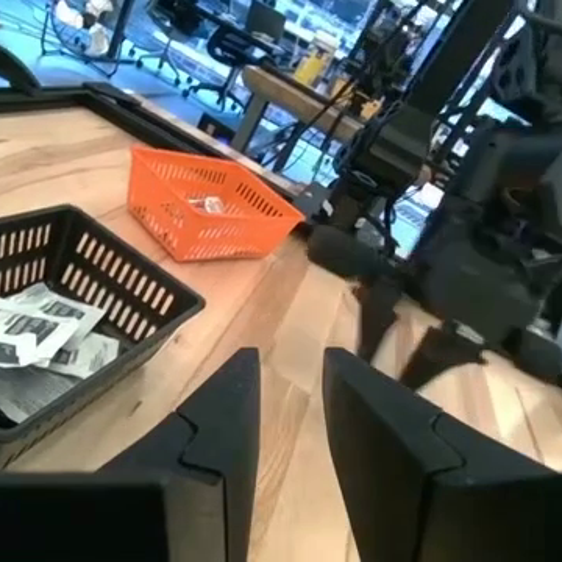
1. Distance from the jaw tips to the white packet at pixel (86,352) along the approach axis?
6.6 in
2. how much to nudge the hand left or right for the white packet at pixel (86,352)
left: 4.2 in
